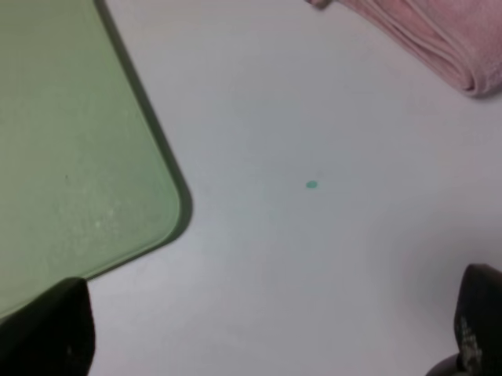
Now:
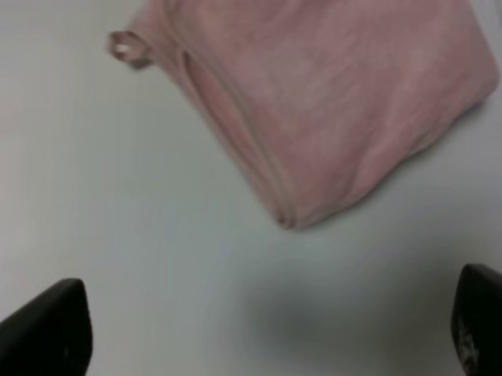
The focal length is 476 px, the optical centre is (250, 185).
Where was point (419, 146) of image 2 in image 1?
out of view
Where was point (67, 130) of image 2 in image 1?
[292, 69]
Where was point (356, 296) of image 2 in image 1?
out of view
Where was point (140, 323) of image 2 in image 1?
[374, 197]
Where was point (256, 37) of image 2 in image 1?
out of view
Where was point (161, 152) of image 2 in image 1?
[363, 68]
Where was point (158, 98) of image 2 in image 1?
[353, 28]
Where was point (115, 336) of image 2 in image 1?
[358, 209]
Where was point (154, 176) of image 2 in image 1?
[362, 87]
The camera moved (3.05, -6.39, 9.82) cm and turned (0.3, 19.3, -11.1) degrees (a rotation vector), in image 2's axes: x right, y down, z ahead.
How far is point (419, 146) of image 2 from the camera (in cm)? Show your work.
In image 1: out of view, so can't triangulate
Depth by eye ≈ 27.5 cm
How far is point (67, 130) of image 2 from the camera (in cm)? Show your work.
In image 1: (292, 69)
Lens distortion: small
Corrected for the turn = (292, 69) rotated by (-0.3, -19.3, 11.1) degrees = (152, 64)
Disparity in x = 152 − 67 = 85 px
Pixels from centre = 152 − 250 = -98 px
Depth = (focal length × move right − pixels from centre × move ahead) / disparity = (476 × 3.05 − (-98) × 9.82) / 85 = (1451.8 − (-962.36)) / 85 = 2414.16 / 85 = 28.4 cm
